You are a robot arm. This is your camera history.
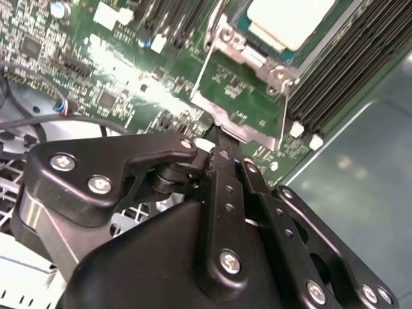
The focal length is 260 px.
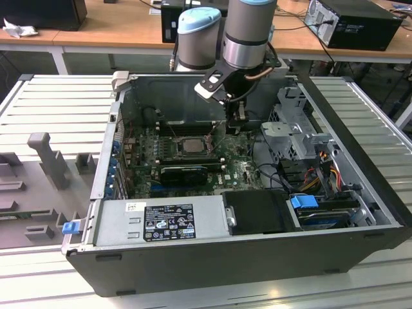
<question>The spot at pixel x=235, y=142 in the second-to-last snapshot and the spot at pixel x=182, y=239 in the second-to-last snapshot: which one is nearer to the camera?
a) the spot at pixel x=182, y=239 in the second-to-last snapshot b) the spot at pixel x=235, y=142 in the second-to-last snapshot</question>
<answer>a) the spot at pixel x=182, y=239 in the second-to-last snapshot</answer>
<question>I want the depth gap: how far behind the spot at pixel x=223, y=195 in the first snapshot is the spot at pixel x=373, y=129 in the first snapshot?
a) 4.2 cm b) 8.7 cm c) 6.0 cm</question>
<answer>b) 8.7 cm</answer>
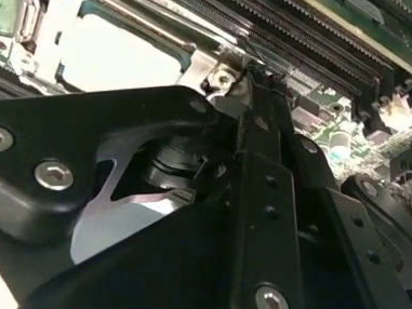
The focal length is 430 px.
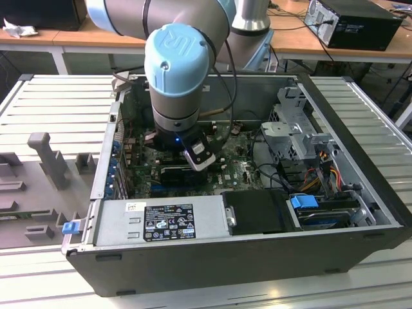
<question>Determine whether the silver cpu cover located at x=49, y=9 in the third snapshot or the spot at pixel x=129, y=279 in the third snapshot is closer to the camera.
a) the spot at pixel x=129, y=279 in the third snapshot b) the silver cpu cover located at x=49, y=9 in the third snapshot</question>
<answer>a) the spot at pixel x=129, y=279 in the third snapshot</answer>
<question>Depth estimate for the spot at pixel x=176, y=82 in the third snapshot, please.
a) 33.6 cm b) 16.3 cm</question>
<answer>b) 16.3 cm</answer>
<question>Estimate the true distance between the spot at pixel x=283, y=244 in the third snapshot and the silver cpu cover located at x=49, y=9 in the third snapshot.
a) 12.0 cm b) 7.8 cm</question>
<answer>a) 12.0 cm</answer>
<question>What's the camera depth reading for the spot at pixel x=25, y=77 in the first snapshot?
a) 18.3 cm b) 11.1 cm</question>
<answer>a) 18.3 cm</answer>
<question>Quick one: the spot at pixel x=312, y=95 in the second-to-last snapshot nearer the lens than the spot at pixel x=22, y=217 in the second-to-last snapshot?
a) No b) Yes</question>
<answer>a) No</answer>
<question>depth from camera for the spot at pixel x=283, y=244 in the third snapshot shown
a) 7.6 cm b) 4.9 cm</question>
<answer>a) 7.6 cm</answer>
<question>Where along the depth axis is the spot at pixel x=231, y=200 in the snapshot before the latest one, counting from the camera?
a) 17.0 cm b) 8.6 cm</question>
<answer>b) 8.6 cm</answer>
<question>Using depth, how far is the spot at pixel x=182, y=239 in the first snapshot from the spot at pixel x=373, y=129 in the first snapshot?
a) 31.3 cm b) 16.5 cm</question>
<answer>b) 16.5 cm</answer>
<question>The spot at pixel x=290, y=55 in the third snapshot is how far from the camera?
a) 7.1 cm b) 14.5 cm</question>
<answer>b) 14.5 cm</answer>
